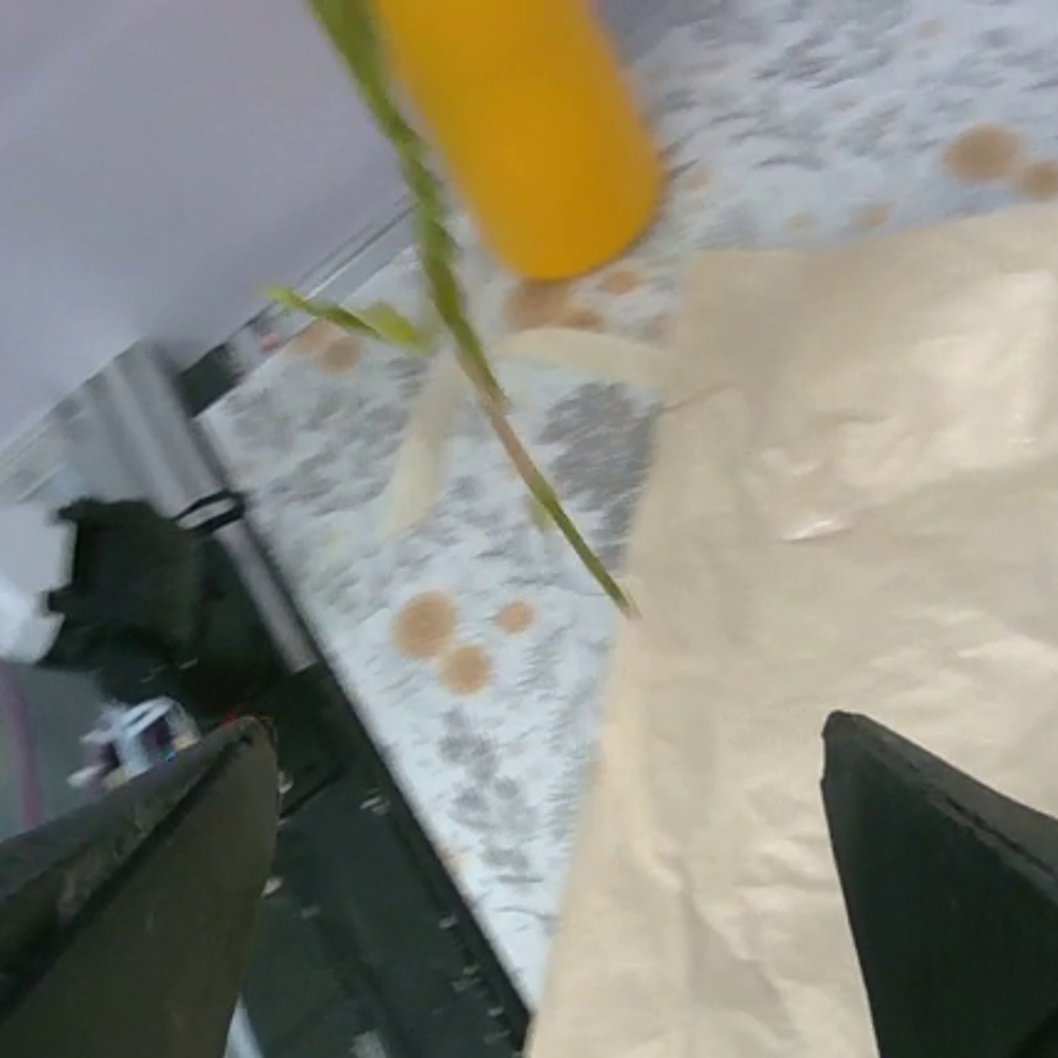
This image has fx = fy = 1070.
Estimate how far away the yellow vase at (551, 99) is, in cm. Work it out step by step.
Physical span: about 11.1 cm
Opposite edges: (440, 158), (620, 64)
Span in pixels = sqrt((620 - 440)^2 + (158 - 64)^2) = 203 px
Depth = focal length * physical span / span in pixels = 1070 * 11.1 / 203 = 58.5 cm
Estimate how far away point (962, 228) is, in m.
0.521
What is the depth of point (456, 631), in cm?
59.1
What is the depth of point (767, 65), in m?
0.673
